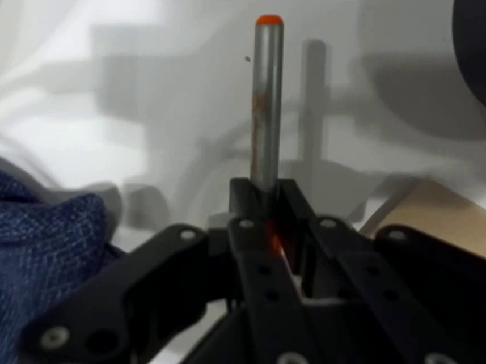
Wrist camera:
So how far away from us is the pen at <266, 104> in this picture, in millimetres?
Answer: 153 mm
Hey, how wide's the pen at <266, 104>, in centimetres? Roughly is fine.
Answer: 1 cm
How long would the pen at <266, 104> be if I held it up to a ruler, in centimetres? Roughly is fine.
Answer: 6 cm
